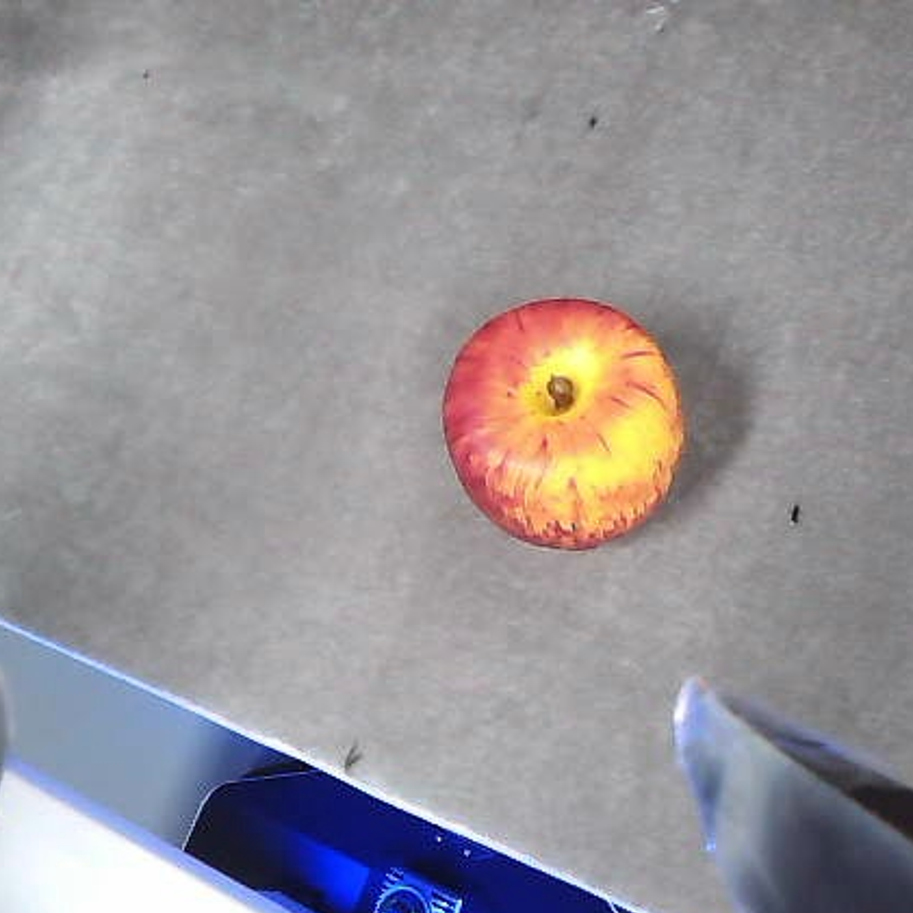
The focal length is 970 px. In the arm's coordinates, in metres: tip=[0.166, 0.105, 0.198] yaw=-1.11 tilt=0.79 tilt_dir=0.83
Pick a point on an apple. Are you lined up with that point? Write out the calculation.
Apple: pixel (562, 402)
Where the gripper would land if lowered vertically: (560, 808)
Gap right in the picture ≈ 0.018 m
Gap up in the picture ≈ 0.107 m
Picture right, in the arm's axes = (cos(yaw), sin(yaw)) = (cos(-1.11), sin(-1.11)) = (0.445, -0.896)
Picture up, in the arm's axes = (-sin(yaw), cos(yaw)) = (0.896, 0.445)
Move = gap right * picture right + gap up * picture up = 0.018 * (0.445, -0.896) + 0.107 * (0.896, 0.445) = (0.104, 0.031) m
Goal = tip + move = (0.166, 0.105) + (0.104, 0.031) = (0.270, 0.136) m
Distance to move = sqrt(0.104^2 + 0.031^2) = 0.109 m
Lined up (within 0.02 m)? 0.109 >= 0.02, so no
